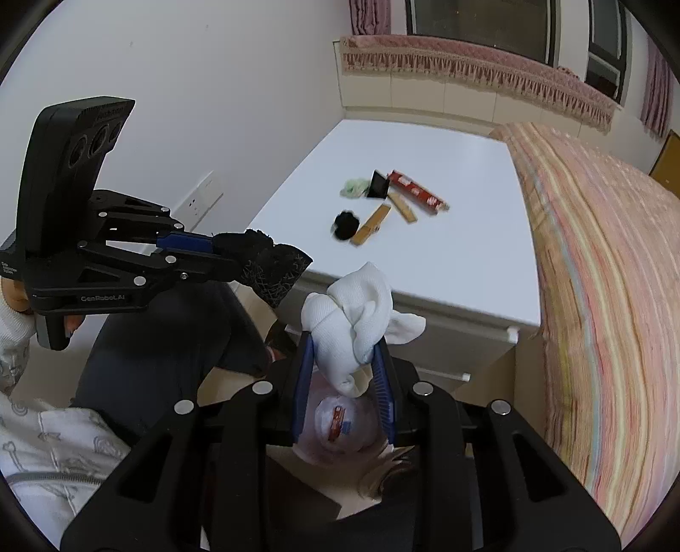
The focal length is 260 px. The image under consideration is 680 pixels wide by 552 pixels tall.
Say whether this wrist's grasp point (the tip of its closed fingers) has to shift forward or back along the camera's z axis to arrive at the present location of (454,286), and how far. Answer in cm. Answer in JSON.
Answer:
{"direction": "forward", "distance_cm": 10.2}

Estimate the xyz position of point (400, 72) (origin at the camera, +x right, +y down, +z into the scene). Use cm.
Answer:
(38.2, -126.2, 122.9)

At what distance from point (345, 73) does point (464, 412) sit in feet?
6.092

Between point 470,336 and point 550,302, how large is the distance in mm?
254

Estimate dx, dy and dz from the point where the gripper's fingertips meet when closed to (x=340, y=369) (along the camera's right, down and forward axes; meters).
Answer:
(-0.001, 0.005, -0.018)

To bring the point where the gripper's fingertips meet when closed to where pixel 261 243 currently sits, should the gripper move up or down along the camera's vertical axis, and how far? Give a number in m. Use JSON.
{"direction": "up", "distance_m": 0.058}

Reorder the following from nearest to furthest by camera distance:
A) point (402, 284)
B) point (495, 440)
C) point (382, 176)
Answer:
point (495, 440)
point (402, 284)
point (382, 176)

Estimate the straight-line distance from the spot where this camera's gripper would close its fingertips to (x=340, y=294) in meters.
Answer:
0.027

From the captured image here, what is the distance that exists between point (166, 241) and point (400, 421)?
174 mm

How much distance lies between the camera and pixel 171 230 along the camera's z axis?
16.3 centimetres

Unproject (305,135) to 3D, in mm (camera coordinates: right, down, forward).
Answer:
(-169, -711, 1180)

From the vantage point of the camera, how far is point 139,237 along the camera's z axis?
15.1cm

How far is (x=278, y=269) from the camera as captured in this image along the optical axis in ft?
0.544

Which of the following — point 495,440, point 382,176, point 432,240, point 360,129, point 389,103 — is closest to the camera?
point 495,440

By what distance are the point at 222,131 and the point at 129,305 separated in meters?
0.770

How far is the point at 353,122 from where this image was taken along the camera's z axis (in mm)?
482

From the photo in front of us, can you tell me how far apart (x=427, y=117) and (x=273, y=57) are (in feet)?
3.728

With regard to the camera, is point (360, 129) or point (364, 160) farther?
point (360, 129)

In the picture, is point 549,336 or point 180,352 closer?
point 180,352

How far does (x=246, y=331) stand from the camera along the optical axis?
397 mm

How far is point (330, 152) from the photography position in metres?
0.409

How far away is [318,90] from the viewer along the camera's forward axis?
1179 mm

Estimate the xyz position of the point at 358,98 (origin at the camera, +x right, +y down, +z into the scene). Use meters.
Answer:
(0.133, -1.206, 1.482)

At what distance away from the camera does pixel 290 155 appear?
3.558 feet

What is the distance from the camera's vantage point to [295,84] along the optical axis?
956 mm

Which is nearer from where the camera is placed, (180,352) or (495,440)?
(495,440)

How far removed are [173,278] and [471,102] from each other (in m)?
1.828
